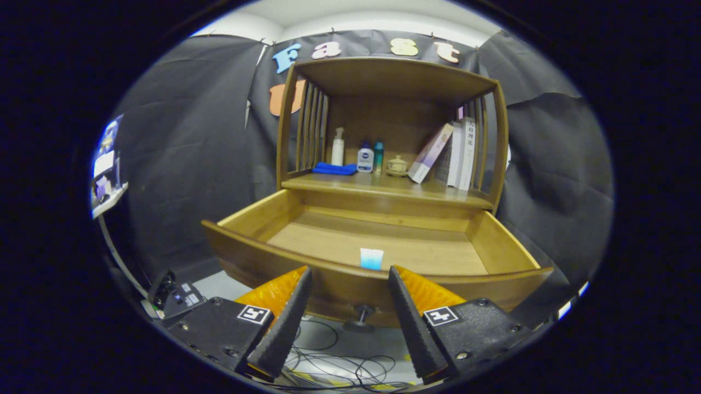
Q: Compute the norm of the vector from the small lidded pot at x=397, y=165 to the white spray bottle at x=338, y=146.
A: Roughly 23.9cm.
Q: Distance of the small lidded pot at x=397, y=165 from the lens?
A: I'd estimate 61.1cm.
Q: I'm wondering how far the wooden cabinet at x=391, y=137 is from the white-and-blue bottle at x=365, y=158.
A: 15.2cm
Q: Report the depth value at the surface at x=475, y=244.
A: Roughly 35.1cm.
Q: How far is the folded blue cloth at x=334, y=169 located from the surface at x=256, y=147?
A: The distance is about 80.8cm.
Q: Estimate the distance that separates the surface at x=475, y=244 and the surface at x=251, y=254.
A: Estimated: 46.5cm.
